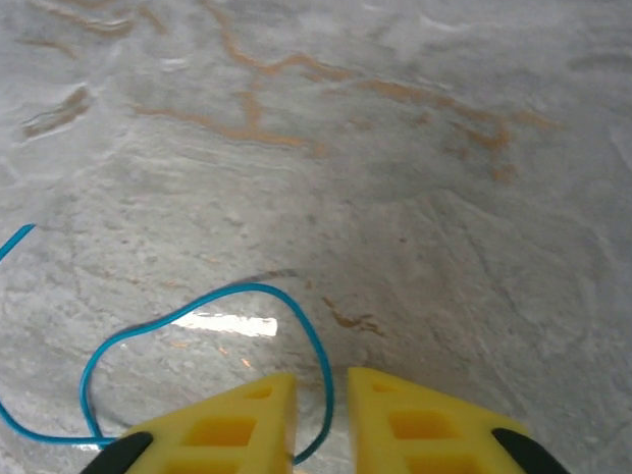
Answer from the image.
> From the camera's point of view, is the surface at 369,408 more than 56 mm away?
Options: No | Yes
Yes
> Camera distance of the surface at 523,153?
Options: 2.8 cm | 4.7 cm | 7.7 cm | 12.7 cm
7.7 cm
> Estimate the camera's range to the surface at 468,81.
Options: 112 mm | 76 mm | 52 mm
76 mm
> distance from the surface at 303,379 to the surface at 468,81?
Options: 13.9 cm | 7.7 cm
7.7 cm
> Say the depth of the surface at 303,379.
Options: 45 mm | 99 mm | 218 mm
99 mm
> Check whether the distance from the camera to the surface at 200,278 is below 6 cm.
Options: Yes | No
No
